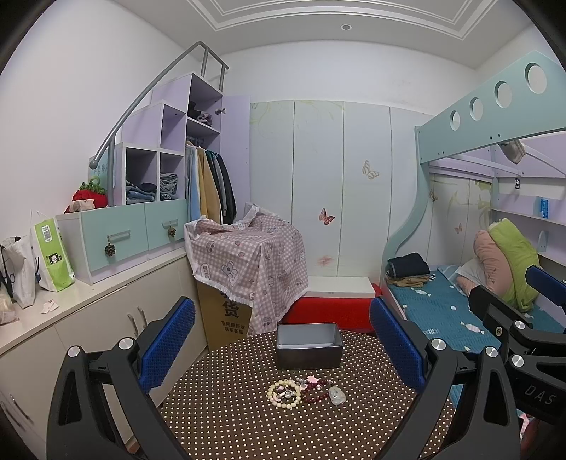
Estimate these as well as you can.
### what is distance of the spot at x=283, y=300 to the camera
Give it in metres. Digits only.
1.327

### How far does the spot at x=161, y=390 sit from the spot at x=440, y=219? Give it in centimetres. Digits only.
232.4

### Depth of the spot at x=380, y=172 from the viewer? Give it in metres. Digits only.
1.570

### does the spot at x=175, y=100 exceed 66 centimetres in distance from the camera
Yes.

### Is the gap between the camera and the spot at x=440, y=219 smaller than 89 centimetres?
No.

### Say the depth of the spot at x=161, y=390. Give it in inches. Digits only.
32.5

